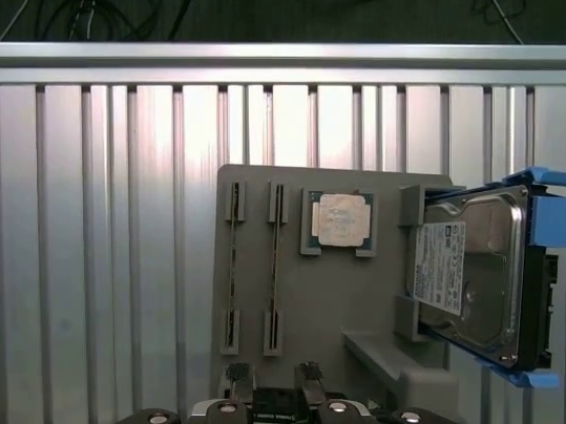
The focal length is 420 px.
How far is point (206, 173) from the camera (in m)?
0.363
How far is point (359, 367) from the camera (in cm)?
36.4
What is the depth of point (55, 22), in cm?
119.0
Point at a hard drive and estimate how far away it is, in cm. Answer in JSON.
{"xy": [480, 280], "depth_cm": 24.9}
